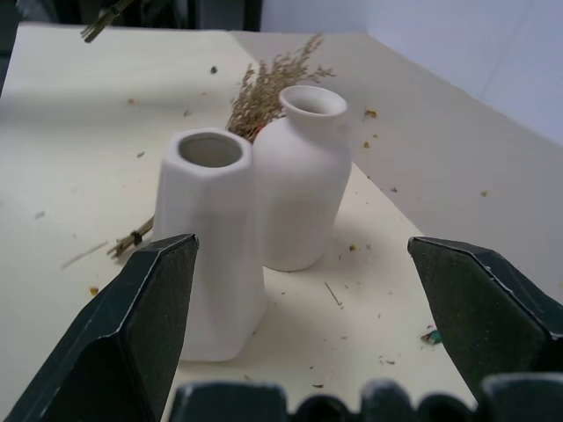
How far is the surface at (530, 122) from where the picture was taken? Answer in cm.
approx. 57.8 cm

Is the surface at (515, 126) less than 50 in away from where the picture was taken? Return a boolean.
true

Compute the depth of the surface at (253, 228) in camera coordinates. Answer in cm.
approx. 18.2 cm

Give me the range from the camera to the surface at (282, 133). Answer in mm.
approx. 237 mm

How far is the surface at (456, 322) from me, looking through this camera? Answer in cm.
approx. 8.0 cm

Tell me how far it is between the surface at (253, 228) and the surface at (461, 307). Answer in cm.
approx. 11.8 cm

